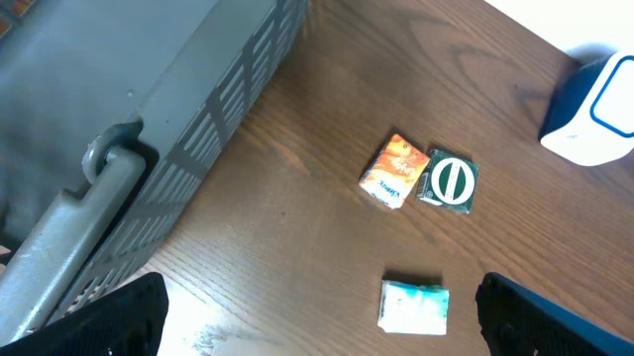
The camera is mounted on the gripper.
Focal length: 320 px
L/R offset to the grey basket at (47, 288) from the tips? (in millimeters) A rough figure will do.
left: 119
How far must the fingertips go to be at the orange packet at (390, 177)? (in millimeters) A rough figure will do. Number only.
288
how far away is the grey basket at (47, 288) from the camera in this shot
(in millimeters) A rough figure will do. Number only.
140
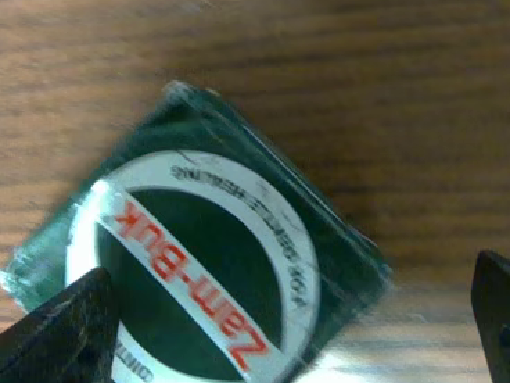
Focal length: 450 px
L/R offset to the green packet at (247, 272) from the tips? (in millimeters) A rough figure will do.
left: 7
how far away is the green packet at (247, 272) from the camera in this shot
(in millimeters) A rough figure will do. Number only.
93
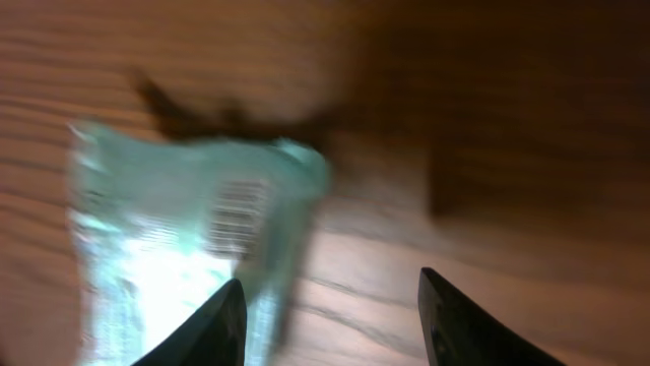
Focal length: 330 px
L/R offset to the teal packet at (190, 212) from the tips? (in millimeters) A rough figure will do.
left: 52
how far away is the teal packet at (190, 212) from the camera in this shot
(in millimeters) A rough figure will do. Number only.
130
